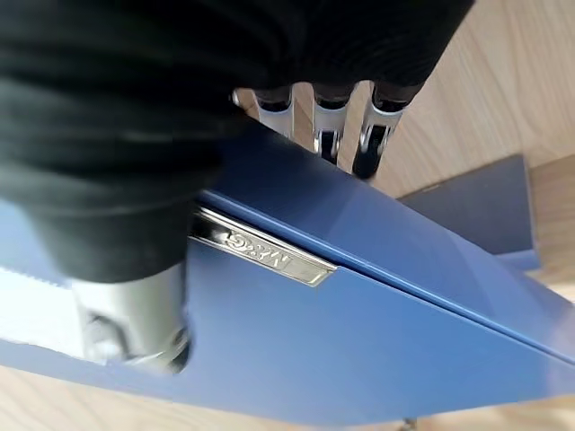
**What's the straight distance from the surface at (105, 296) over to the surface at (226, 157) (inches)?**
I'd say 1.9 inches.

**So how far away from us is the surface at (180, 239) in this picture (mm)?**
I'd estimate 62 millimeters.

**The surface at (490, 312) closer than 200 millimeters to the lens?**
Yes.

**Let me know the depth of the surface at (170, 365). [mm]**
That's 85 millimeters.

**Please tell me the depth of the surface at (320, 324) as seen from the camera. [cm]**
Looks like 12.7 centimeters.

